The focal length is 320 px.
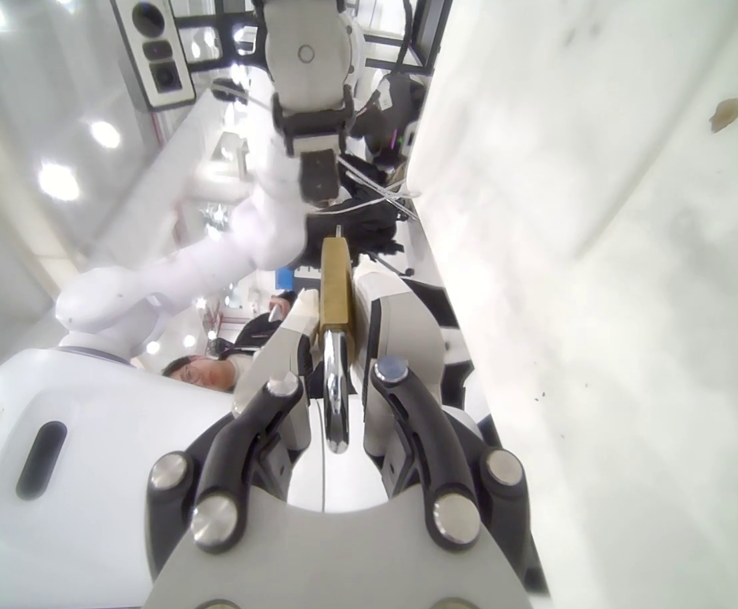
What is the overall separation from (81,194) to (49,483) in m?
4.520

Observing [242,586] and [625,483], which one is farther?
[625,483]

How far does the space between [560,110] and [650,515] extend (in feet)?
0.818

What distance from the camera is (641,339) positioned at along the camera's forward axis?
6.68 inches

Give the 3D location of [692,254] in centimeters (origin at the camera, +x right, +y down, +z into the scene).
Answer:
(14.8, -2.3, 14.7)

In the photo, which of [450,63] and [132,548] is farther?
[450,63]

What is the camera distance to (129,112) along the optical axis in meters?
3.689

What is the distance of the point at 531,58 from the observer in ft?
0.833

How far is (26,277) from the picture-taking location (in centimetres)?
305.4

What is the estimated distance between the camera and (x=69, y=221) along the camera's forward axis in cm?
325.2

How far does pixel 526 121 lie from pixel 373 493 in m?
0.367

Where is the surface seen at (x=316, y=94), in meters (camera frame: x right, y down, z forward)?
(-0.031, -0.123, 0.183)

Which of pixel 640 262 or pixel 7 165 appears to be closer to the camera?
pixel 640 262

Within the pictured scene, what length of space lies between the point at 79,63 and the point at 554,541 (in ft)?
16.224

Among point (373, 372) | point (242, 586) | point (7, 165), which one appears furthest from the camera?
point (7, 165)

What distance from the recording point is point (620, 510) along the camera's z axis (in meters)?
0.172

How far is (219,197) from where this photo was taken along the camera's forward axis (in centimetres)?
465.9

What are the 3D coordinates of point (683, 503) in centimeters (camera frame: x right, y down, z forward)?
(14.3, 9.0, 14.2)

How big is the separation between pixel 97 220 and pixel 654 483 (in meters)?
4.999

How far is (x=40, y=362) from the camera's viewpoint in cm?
31.3

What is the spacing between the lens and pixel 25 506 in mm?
230

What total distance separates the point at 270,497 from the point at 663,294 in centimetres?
19.6

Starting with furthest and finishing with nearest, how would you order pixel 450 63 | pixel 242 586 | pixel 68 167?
1. pixel 68 167
2. pixel 450 63
3. pixel 242 586
